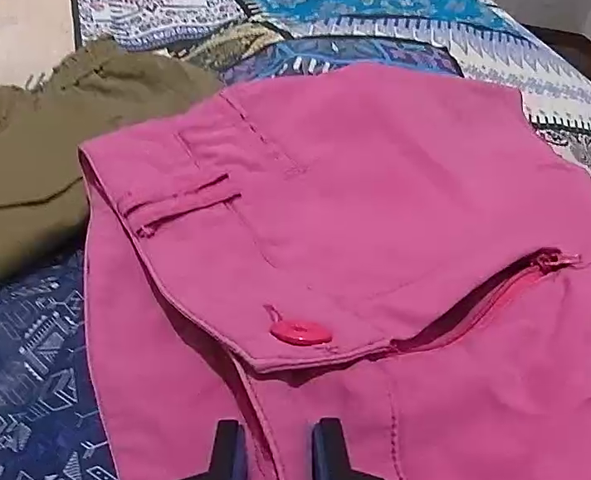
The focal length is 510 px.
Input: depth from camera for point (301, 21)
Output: 38.7cm
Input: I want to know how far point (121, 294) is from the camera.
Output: 17.0cm
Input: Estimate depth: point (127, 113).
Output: 30.5cm
